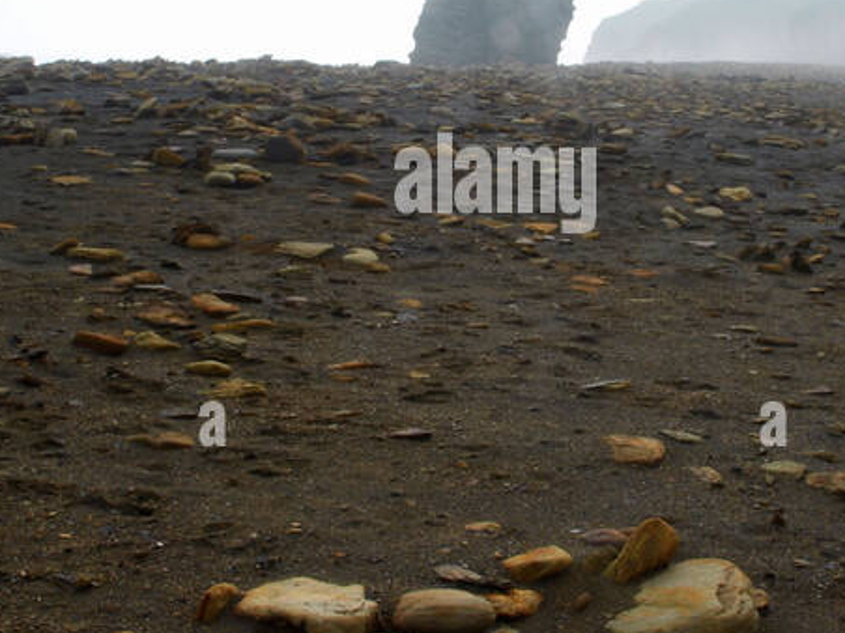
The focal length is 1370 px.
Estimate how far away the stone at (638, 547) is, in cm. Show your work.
Opposite edges: (613, 582), (671, 524)
Physical size ≈ 24.7 cm
Size in the image = √((671 − 613)² + (582 − 524)²) = 82 px
Depth = focal length × physical size ÷ size in the image = 1370 × 24.7 ÷ 82 = 412.7 cm
